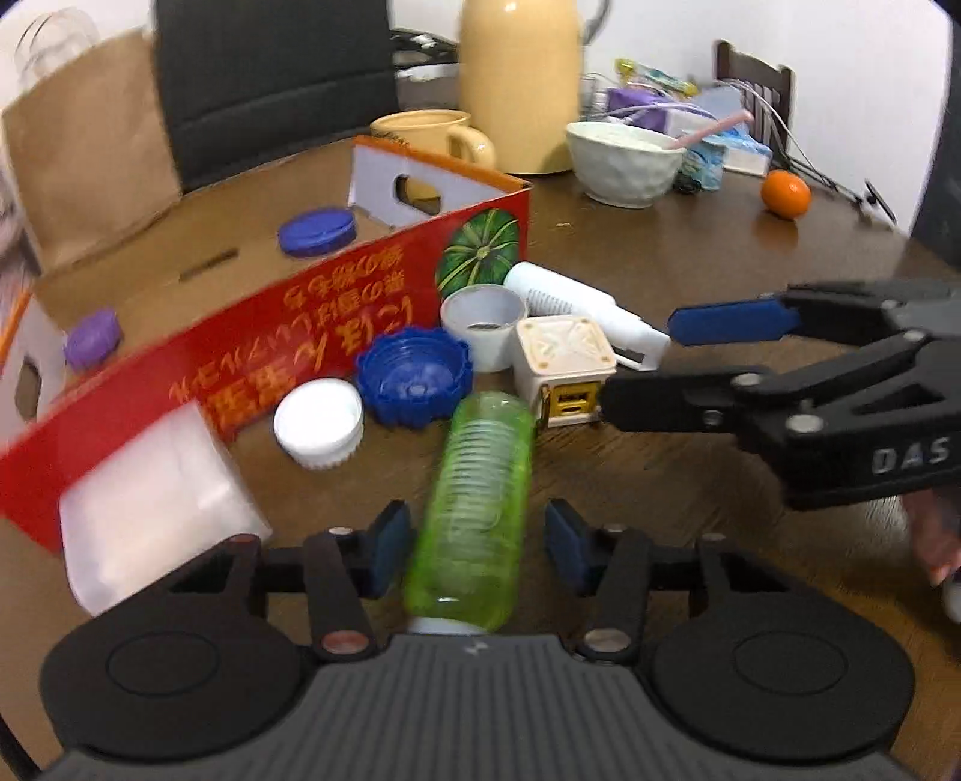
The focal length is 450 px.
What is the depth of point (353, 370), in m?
0.222
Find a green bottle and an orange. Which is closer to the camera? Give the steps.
Green bottle: pixel (474, 504), depth: about 13.6 cm
Orange: pixel (785, 192), depth: about 38.3 cm
Compare the depths: 13.6 < 38.3
Answer: green bottle
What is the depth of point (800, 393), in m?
0.085
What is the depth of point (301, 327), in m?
0.185
